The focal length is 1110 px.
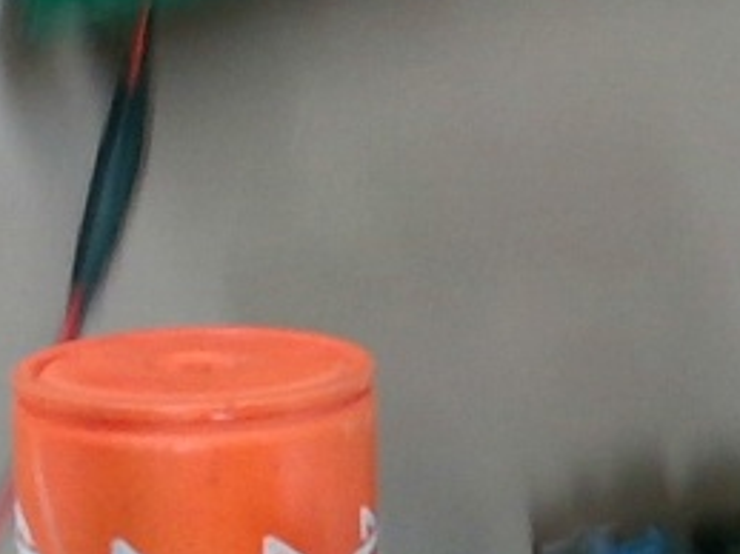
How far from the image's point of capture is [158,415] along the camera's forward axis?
0.120m

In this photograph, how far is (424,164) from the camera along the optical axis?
0.291m

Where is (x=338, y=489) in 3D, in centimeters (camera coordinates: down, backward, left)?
(2.5, -13.1, 0.4)

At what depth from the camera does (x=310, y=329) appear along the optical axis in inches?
11.59

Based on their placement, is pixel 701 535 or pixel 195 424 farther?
pixel 701 535

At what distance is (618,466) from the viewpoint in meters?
0.319

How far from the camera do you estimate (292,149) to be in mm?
284

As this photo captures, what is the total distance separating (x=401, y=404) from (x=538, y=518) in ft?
0.172

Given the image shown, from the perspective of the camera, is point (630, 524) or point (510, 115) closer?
point (510, 115)

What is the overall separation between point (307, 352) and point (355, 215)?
5.76 inches

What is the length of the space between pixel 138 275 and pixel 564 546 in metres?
0.142

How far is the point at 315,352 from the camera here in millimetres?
147

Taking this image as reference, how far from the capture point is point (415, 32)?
0.284m

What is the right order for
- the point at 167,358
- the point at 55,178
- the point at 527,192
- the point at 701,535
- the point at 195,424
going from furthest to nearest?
the point at 701,535 → the point at 527,192 → the point at 55,178 → the point at 167,358 → the point at 195,424

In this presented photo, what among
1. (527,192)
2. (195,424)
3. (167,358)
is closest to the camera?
(195,424)

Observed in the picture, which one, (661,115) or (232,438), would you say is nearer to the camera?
(232,438)

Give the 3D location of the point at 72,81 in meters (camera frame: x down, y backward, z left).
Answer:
(-0.049, -0.271, 0.075)

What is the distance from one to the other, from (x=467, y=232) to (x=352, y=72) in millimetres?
52

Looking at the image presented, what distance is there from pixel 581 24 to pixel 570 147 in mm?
32

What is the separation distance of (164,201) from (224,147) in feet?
0.068

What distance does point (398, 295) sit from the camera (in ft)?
0.975

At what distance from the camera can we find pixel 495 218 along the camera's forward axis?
0.298 m

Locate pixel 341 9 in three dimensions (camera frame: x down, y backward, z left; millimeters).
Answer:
(-68, -279, 8)
